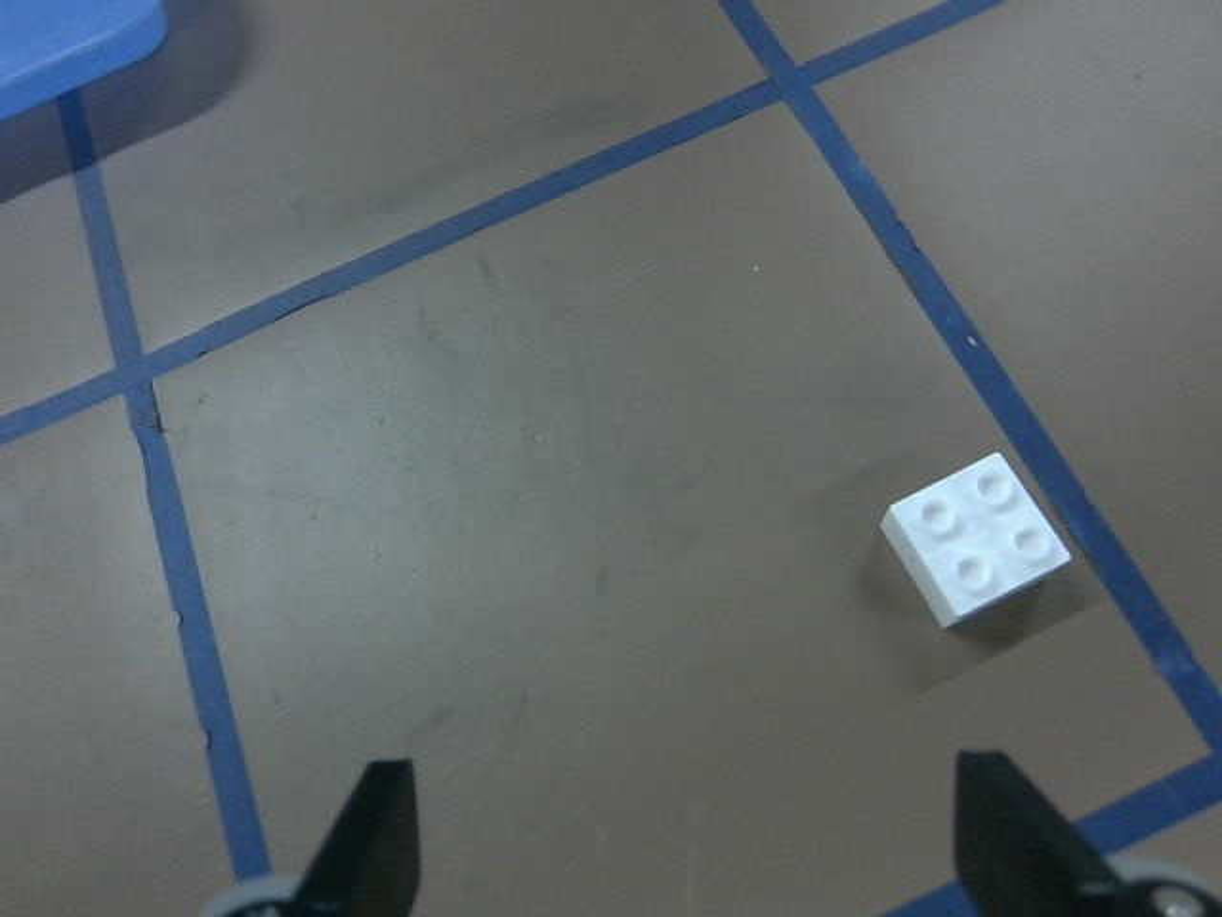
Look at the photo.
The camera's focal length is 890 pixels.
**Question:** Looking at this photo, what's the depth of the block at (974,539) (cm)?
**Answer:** Around 21.9 cm.

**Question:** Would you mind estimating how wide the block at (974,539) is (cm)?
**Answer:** Around 3.4 cm.

